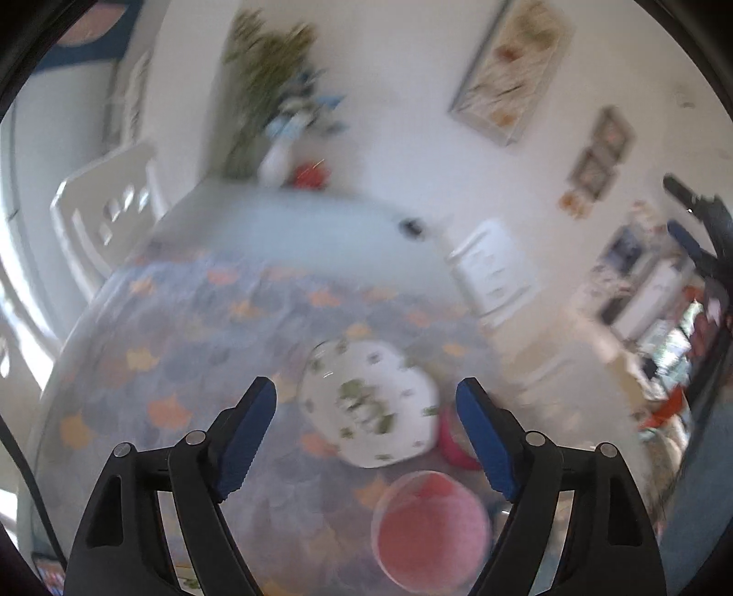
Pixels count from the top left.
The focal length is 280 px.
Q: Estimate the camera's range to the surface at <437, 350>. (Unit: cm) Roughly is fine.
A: It's roughly 50 cm from the lens.
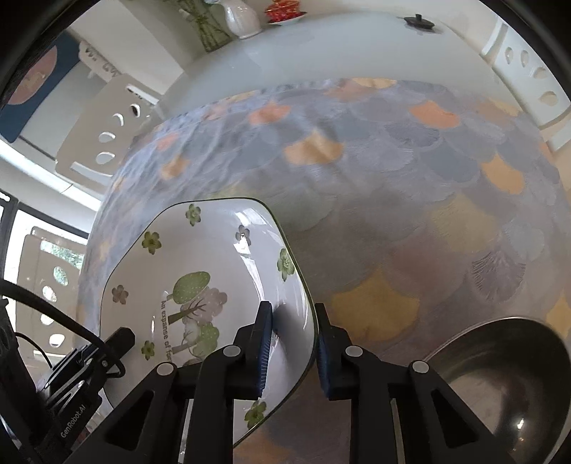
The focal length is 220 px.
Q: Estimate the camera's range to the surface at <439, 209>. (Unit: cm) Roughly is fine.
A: It's roughly 14 cm from the lens.
